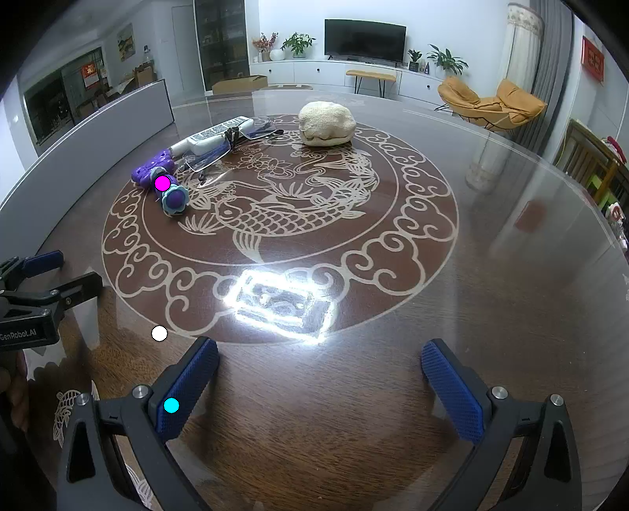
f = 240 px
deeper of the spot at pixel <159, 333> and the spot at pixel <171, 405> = the spot at pixel <159, 333>
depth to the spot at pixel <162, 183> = 16.9 cm
